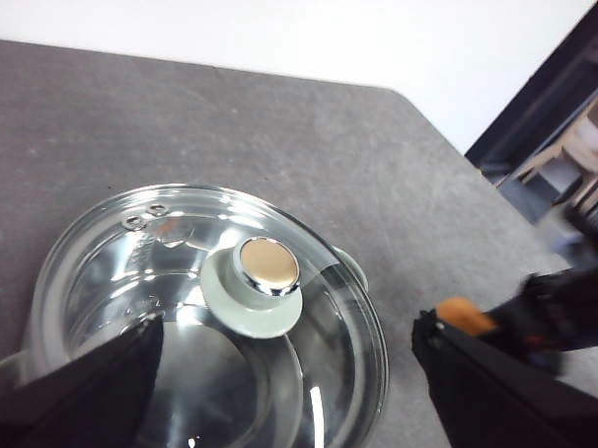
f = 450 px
How far is the fingertip position from the lid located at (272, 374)? I need it in cm. 27.9
